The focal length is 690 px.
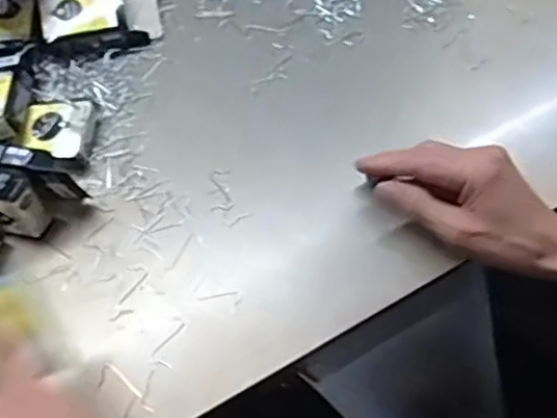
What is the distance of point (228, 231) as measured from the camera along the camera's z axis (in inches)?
19.85

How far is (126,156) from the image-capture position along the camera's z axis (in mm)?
539

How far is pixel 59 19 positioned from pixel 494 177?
37.4 centimetres

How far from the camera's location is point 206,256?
1.618 ft

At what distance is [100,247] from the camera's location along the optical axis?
1.648ft

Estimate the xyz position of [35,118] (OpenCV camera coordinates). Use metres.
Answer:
(-0.194, -0.073, 0.541)

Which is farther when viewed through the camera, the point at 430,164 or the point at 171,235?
the point at 171,235

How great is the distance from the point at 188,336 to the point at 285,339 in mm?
65

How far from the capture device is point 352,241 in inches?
19.70

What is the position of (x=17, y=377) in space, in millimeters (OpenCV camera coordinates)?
(-137, 89, 356)

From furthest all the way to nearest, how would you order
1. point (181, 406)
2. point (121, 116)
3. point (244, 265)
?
1. point (121, 116)
2. point (244, 265)
3. point (181, 406)

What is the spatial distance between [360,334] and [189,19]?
0.309 m

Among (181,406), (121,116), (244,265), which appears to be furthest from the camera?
(121,116)

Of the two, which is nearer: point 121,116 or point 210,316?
point 210,316

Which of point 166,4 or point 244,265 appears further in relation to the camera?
point 166,4

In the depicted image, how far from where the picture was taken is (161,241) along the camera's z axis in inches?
19.71

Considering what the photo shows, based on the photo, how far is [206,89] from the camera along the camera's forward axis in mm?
570

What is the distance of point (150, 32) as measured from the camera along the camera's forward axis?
589 mm

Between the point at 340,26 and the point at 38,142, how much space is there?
0.267m

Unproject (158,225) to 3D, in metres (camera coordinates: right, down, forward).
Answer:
(-0.089, 0.012, 0.508)

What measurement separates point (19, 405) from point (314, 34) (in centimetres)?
38.6

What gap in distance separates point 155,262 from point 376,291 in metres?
0.157

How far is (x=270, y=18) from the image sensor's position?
60.0cm
